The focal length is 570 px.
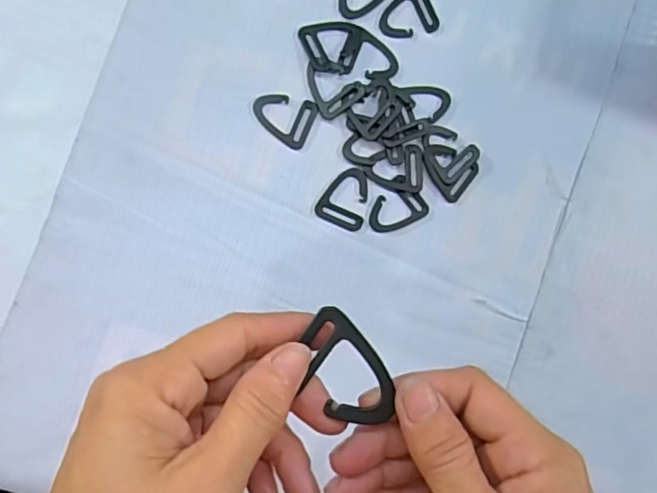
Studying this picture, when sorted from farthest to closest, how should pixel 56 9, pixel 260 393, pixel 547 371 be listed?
pixel 547 371
pixel 56 9
pixel 260 393

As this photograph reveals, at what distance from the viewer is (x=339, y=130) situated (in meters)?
0.418

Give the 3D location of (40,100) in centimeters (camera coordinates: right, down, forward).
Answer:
(-19.6, -9.9, 38.8)

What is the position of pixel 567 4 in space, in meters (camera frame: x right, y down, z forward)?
(0.188, -0.190, 0.448)

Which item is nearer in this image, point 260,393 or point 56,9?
point 260,393

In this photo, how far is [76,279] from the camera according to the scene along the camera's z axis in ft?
1.287

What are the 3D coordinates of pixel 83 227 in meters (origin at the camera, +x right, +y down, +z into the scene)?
(-0.169, -0.013, 0.393)

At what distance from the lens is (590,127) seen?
1.455 feet

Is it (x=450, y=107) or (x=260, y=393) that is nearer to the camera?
(x=260, y=393)

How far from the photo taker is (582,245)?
0.440 meters

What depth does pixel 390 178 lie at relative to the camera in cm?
42.2

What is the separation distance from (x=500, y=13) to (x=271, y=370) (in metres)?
0.364

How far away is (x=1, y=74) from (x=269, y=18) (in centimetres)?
18.8

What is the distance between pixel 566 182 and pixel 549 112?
0.055 metres

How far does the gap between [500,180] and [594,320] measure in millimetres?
131

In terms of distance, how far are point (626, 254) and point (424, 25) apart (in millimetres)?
238

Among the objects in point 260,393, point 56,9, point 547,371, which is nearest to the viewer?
point 260,393

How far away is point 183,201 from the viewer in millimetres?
401

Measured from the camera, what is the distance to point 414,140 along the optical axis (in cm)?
42.4

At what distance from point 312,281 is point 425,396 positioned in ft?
0.724

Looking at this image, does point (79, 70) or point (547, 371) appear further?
point (547, 371)

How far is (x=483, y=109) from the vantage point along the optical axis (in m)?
0.436

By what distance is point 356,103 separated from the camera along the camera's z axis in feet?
1.372
